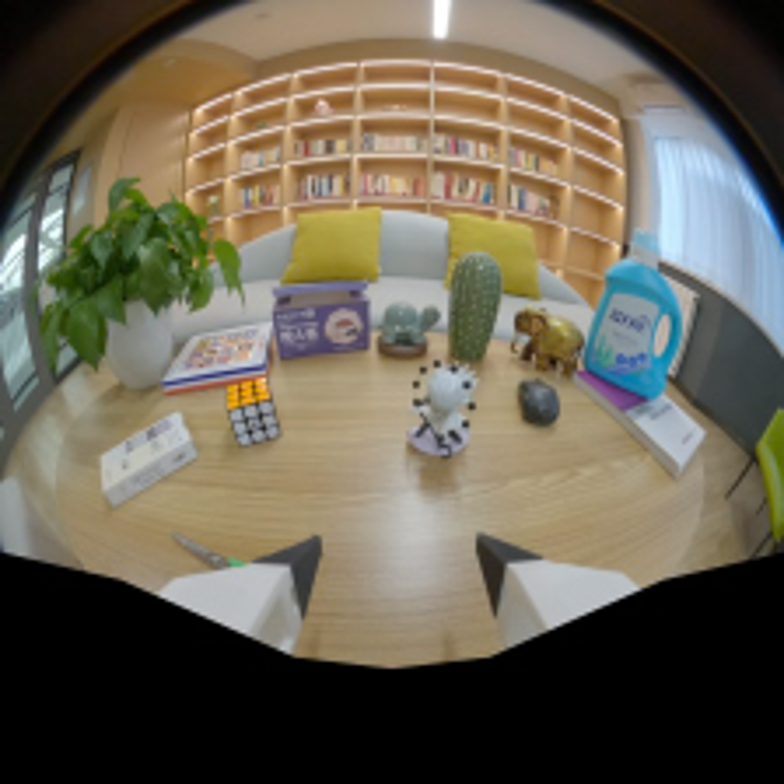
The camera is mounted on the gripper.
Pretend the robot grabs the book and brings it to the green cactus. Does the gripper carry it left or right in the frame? Right
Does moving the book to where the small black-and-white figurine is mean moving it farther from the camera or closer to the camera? Closer
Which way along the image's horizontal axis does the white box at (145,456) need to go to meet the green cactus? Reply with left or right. Right
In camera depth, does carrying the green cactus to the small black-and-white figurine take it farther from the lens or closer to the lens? Closer
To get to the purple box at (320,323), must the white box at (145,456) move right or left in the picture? Right
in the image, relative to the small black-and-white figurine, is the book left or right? Left
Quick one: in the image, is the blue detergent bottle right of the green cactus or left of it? Right
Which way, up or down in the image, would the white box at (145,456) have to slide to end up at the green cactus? Up
